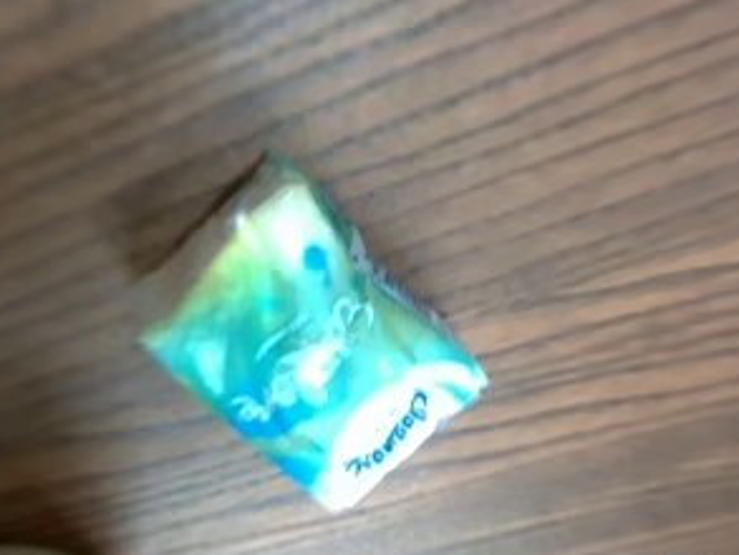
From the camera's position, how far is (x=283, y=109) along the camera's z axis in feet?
0.63

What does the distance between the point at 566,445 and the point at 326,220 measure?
0.369ft

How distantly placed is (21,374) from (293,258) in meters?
0.08

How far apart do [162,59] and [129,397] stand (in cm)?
8.5

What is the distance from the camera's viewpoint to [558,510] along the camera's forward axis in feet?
0.83

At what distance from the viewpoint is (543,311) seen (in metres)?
0.23

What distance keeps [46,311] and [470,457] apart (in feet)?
0.41

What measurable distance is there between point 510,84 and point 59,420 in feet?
0.46

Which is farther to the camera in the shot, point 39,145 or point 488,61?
point 488,61

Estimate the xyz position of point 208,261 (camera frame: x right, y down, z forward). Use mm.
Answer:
(-35, -4, 175)

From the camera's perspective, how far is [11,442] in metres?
0.20

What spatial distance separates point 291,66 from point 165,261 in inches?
2.15

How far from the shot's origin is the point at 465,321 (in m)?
0.22

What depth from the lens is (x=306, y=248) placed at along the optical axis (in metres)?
0.17

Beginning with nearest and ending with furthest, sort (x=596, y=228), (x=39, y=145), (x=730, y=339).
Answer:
(x=39, y=145), (x=596, y=228), (x=730, y=339)

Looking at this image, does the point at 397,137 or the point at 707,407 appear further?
the point at 707,407

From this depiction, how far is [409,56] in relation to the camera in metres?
0.20

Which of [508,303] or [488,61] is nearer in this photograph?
[488,61]

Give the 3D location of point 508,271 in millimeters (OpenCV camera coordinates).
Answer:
(35, -1, 221)

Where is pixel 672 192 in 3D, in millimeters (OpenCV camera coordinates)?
(77, -21, 226)

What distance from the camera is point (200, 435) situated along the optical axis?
0.704ft

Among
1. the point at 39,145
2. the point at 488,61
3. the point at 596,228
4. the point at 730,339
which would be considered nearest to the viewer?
the point at 39,145

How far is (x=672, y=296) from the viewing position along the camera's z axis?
0.774 feet
